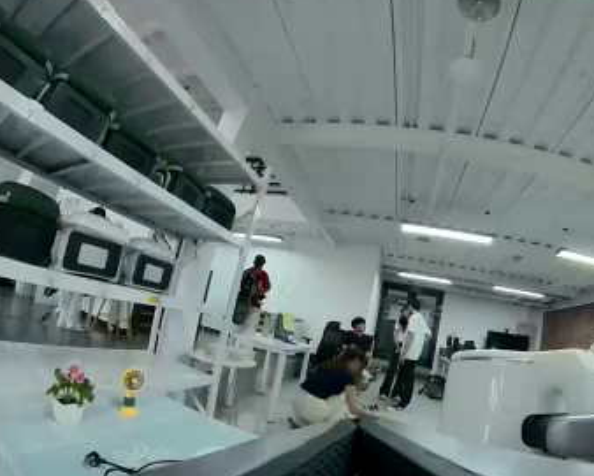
Question: If you measured straight from the surface at 478,174 to the surface at 268,178 with a ruler, what would you get? (in m) Just the number.
Answer: 2.26

Question: What is the depth value of the surface at 378,308? (in m) Just the number.
Answer: 4.89

Question: Seen from the camera, which is farther off, the surface at 268,178 or the surface at 348,211?
Answer: surface at 348,211

Question: How far from the surface at 348,211 is the surface at 378,308? (in m) Just the number.
Answer: 2.02

Question: I want to know how far the surface at 406,385 is from the camera. (in m) Just the number.
Answer: 3.25

Question: I'd like the distance from the camera to the surface at 478,174. (in m) Just the number.
Answer: 2.49

Question: The surface at 173,278 is how far from the camera? (in m) Just the number.
Answer: 1.93

